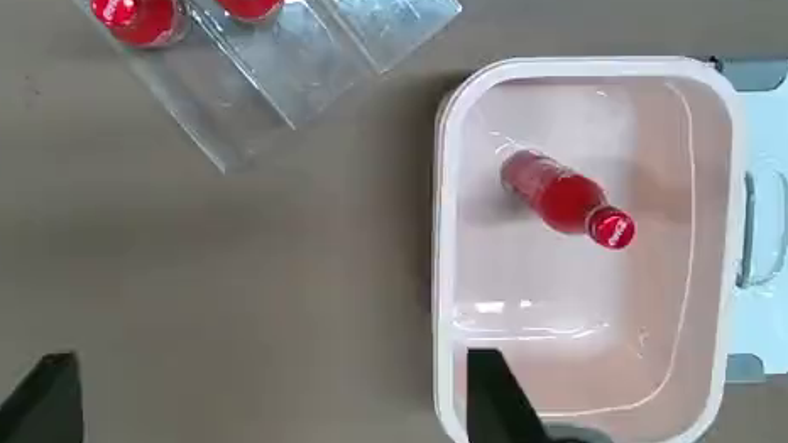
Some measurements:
In this picture, the Coca-Cola bottle at column 570, row 200 is left of the gripper or right?
Right
what depth is the Coca-Cola bottle at column 570, row 200 at
20.2 in
